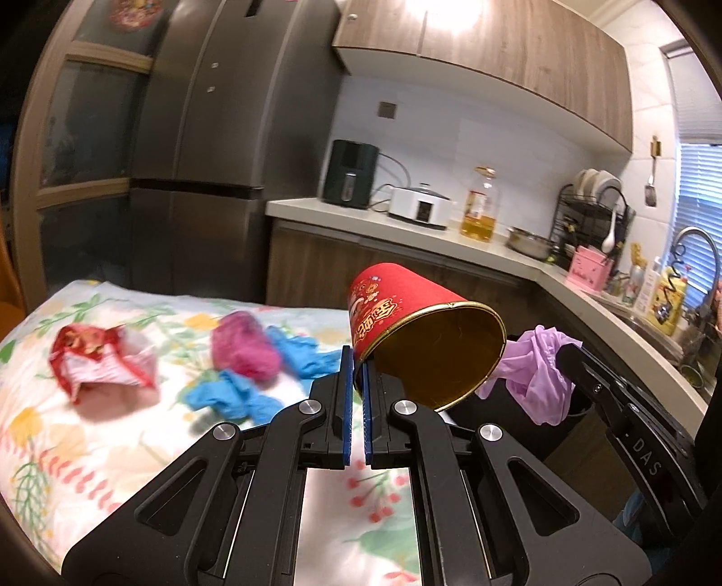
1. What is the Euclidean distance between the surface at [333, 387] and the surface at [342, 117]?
The distance is about 149.9 centimeters.
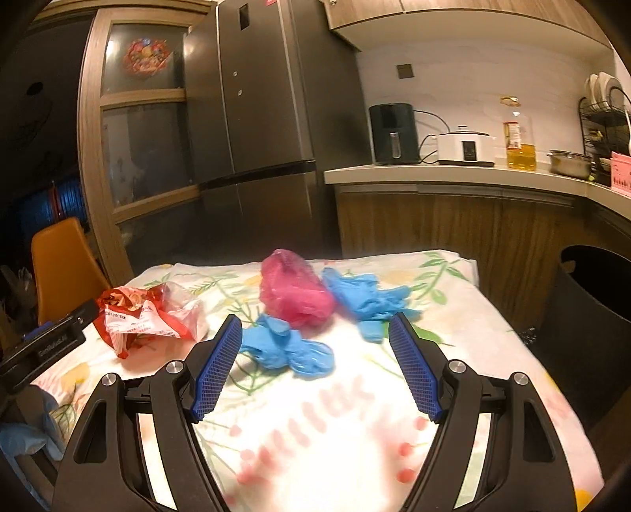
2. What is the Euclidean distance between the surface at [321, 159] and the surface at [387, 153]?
The distance is about 33.9 centimeters.
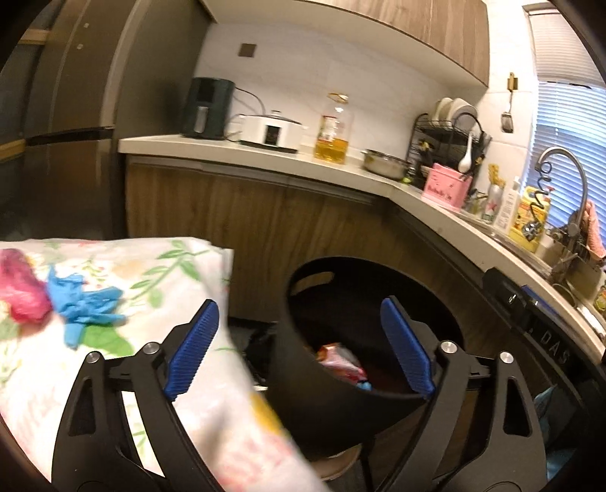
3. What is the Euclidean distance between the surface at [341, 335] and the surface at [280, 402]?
The distance is about 18.0 centimeters.
